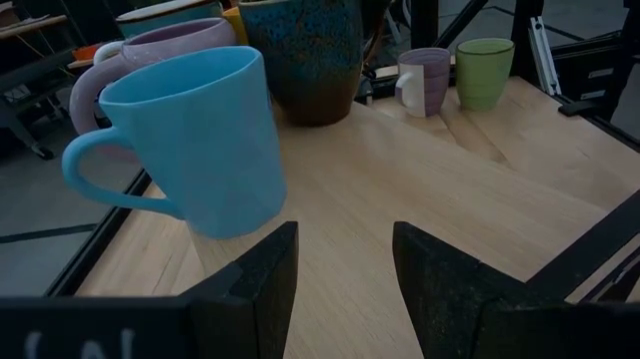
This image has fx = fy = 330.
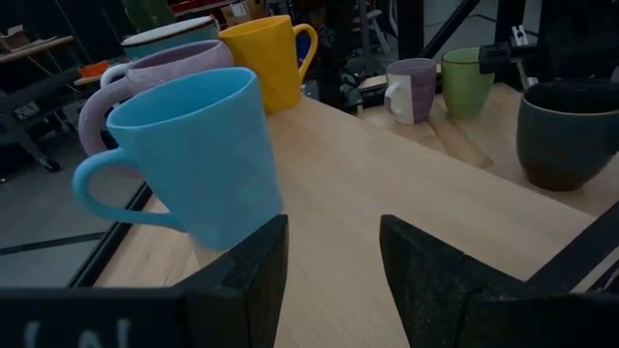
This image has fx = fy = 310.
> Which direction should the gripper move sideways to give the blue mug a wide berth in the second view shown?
right
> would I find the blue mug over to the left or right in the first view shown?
left
